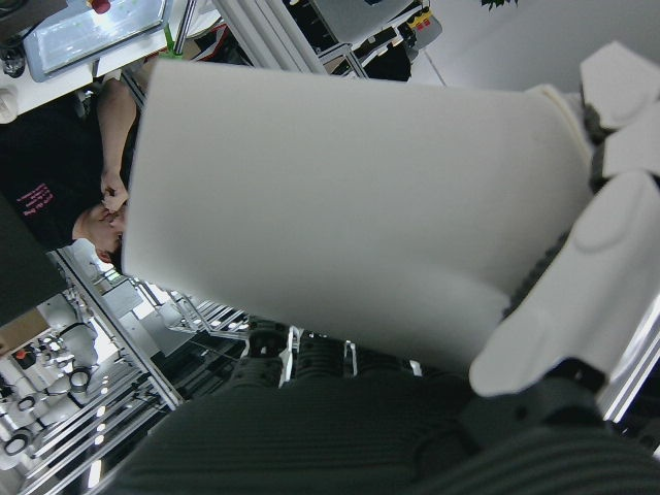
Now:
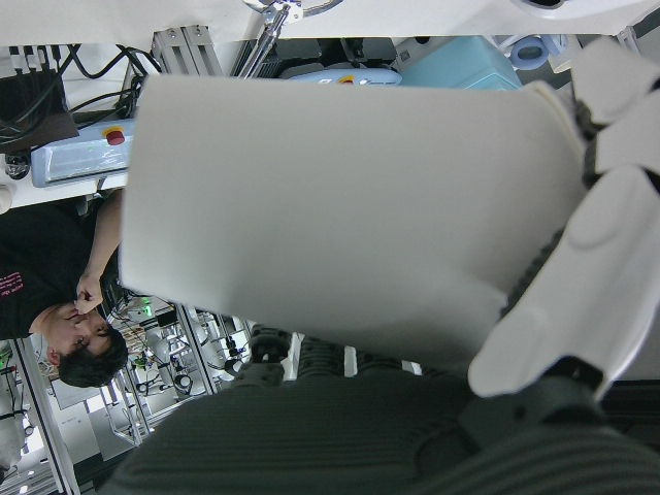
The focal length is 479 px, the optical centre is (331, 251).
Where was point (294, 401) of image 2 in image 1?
on the gripper
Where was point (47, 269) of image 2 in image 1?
[69, 176]
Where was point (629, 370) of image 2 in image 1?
out of view
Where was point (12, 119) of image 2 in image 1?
out of view
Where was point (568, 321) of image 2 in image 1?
moved
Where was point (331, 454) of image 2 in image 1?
on the gripper
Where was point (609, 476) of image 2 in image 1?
on the gripper
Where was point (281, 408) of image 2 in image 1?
on the gripper
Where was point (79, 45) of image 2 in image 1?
out of view
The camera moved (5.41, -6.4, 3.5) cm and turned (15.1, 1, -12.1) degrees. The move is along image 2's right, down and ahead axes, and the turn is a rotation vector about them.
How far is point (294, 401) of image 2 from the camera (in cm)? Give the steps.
Same point in image 1: it moves with the camera, so can't triangulate
Depth by eye: about 8.6 cm
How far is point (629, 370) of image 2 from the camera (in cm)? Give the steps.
Same point in image 1: out of view, so can't triangulate
Depth by eye: about 16.0 cm
